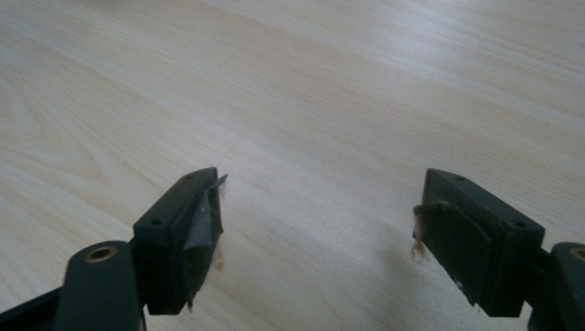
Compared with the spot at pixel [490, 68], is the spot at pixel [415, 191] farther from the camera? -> No.
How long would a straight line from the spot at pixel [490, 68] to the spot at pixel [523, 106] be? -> Approximately 2.8 centimetres.
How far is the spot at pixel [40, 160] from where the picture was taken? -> Approximately 14.3 centimetres.
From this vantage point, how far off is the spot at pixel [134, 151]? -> Approximately 14.4 centimetres.
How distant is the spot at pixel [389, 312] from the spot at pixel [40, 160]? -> Approximately 17.0 centimetres.
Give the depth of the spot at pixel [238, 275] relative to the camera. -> Approximately 11.6 centimetres.
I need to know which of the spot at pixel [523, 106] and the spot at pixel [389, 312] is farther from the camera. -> The spot at pixel [523, 106].
